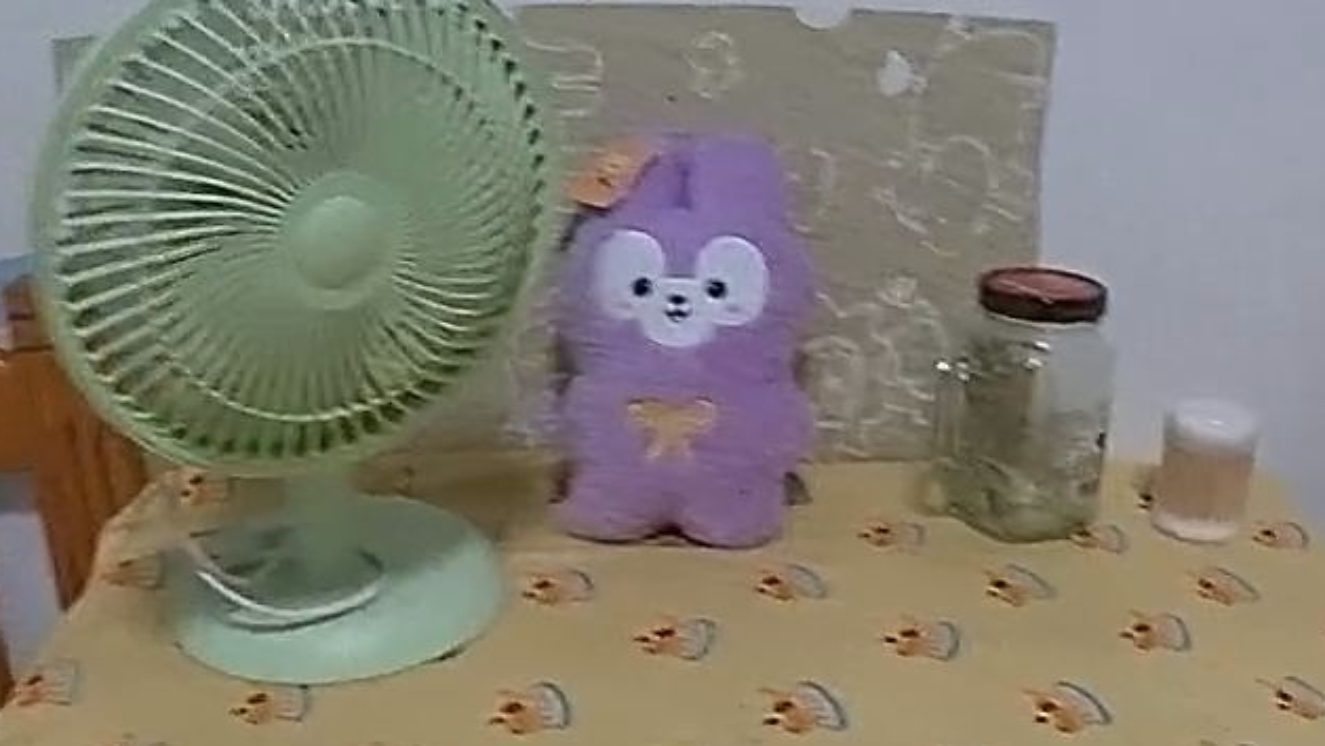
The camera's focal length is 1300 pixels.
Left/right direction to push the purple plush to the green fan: left.
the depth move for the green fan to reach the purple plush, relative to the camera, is farther
